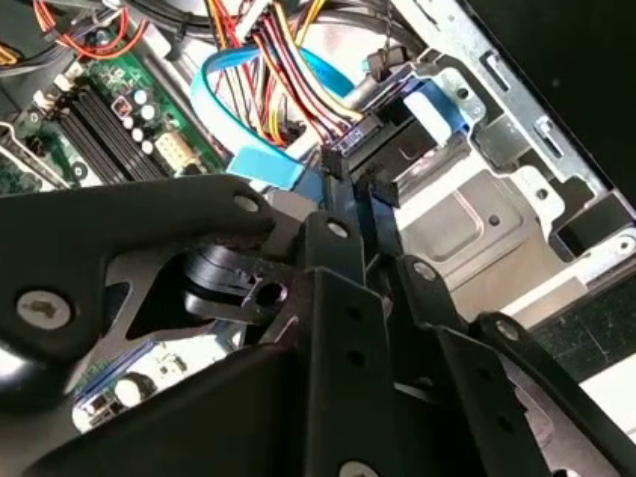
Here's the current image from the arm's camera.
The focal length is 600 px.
In this photo, of pixel <438, 269> and pixel <154, 441>, the more distant one is pixel <438, 269>.
The distance from the camera to pixel <227, 228> is 10.4 cm.
In this image, the depth of pixel <464, 113> is roughly 17.3 cm.
